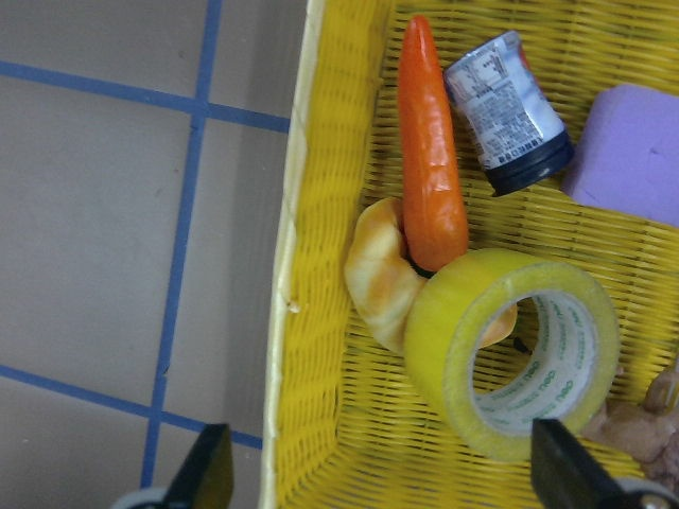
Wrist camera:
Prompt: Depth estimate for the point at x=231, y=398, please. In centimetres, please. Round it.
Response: roughly 38cm

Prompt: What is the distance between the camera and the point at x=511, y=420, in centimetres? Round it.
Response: roughly 28cm

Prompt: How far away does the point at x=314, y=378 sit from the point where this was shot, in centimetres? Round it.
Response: roughly 32cm

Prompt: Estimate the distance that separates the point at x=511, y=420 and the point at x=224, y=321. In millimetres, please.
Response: roughly 209mm

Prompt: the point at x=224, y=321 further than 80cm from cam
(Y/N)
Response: N

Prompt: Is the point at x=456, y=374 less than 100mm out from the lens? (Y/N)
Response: N

